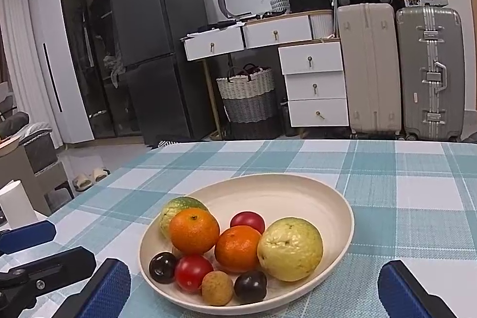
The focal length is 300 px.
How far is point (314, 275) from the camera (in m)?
0.24
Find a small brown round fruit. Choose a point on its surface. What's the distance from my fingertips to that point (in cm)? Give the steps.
Where the fingertips would meet: at (257, 263), depth ≈ 12.9 cm
Small brown round fruit: at (216, 285), depth ≈ 21.7 cm
Ahead = object depth - fingertip depth = 21.7 - 12.9 = 8.8 cm
Right of the fingertips ≈ -3.0 cm
Down from the fingertips ≈ 4.3 cm
Total distance = √(ahead² + right² + down²) = √(8.8² + (-3.0)² + 4.3²) = 10.2 cm
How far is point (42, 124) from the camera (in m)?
1.55
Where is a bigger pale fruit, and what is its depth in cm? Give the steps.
Location: (290, 247)
Edges: (276, 278), (305, 220)
Apparent size = √((305 - 276)² + (278 - 220)²) = 65 px
Physical size ≈ 5.0 cm
Depth = focal length · physical size / apparent size = 300 · 5.0 / 65 = 23.1 cm
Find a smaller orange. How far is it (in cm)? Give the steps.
Location: (195, 230)
Edges: (169, 232), (219, 229)
Apparent size = √((219 - 169)² + (232 - 229)²) = 50 px
Physical size ≈ 4.2 cm
Depth = focal length · physical size / apparent size = 300 · 4.2 / 50 = 25.2 cm
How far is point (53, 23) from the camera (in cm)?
240.9
